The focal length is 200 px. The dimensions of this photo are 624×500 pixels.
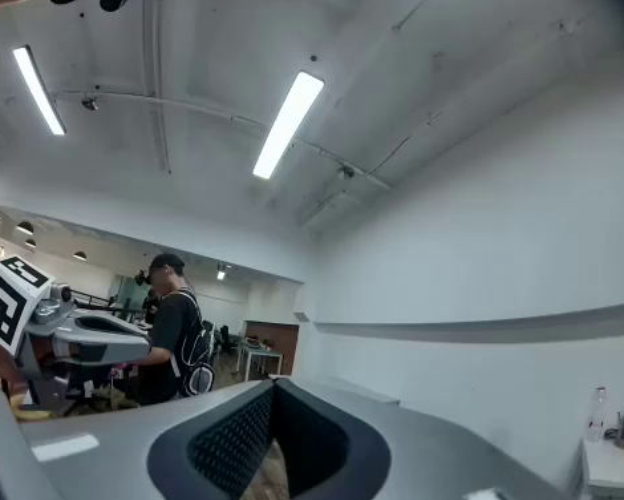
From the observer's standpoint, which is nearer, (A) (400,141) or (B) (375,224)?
(A) (400,141)

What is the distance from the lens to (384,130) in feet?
6.639

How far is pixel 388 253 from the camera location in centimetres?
222.3

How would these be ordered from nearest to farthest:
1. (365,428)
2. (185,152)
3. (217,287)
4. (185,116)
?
(365,428) → (185,116) → (185,152) → (217,287)

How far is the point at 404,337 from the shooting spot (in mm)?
1842

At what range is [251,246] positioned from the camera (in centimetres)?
312.6

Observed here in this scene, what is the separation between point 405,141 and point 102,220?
3.954m

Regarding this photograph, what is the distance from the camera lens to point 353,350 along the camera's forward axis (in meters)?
2.361

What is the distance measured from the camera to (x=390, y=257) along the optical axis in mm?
2178

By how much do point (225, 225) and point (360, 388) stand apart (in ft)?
9.668

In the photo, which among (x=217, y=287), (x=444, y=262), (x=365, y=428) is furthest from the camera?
(x=217, y=287)

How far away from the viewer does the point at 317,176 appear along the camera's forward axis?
9.194 feet

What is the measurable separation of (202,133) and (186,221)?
51.21 inches

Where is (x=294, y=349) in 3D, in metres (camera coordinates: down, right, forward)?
(1.975, -0.320, 3.696)

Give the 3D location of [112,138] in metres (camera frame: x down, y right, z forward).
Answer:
(-1.889, -2.938, 2.041)

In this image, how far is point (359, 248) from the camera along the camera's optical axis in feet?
8.919

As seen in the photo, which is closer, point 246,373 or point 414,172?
point 414,172

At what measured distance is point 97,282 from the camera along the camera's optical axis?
376.5 cm

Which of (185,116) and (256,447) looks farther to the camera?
(185,116)

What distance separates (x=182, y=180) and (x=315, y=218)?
231.6cm

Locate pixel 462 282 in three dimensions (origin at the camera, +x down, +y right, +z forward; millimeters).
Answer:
(214, 1189, 1418)

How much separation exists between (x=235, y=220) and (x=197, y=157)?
1.124m

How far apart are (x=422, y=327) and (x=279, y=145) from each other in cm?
212.7
